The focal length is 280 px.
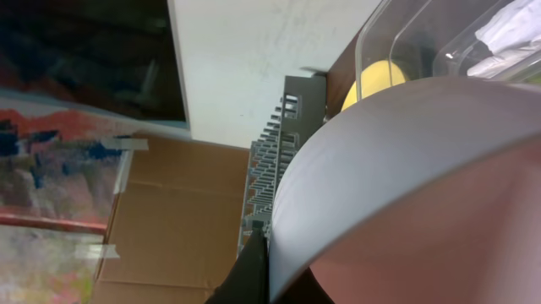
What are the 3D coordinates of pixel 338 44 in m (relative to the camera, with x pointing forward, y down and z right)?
(0.549, -0.214, 0.141)

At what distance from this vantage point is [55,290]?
97.6 cm

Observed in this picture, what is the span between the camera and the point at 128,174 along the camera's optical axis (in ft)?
3.700

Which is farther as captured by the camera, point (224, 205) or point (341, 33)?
point (224, 205)

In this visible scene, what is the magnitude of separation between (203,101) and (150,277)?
0.711m

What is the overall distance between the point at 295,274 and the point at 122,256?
1.195 meters

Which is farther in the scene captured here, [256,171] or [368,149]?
[256,171]

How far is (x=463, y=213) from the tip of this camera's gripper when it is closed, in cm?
9.9

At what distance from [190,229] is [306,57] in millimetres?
846

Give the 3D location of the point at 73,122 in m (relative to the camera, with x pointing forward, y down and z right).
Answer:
(1.132, -0.120, -0.812)

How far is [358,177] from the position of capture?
0.221ft

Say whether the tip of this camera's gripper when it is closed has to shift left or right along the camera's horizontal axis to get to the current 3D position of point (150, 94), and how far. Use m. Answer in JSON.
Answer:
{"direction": "left", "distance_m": 0.419}

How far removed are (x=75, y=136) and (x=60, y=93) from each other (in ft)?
0.579

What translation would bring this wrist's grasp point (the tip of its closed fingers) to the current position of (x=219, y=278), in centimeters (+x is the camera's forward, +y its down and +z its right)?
(101.0, 48.1, -19.7)

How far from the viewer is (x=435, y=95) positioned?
0.075 meters

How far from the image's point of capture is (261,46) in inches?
23.16

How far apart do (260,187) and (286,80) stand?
49.2 cm

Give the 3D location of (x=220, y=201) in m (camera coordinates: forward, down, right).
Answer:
(1.185, 0.219, -0.207)

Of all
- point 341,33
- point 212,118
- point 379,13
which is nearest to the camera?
point 379,13

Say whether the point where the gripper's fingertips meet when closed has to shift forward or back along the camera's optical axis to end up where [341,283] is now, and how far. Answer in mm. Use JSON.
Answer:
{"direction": "forward", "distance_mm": 36}

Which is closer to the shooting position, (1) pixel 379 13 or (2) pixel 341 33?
(1) pixel 379 13

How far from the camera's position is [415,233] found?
0.447ft

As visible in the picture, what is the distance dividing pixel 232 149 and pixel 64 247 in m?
0.741

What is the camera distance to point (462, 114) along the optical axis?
0.064 metres

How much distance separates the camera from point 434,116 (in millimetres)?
67

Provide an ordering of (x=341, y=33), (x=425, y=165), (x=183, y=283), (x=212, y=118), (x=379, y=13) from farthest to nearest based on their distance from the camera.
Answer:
1. (x=183, y=283)
2. (x=212, y=118)
3. (x=341, y=33)
4. (x=379, y=13)
5. (x=425, y=165)

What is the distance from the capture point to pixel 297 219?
77 mm
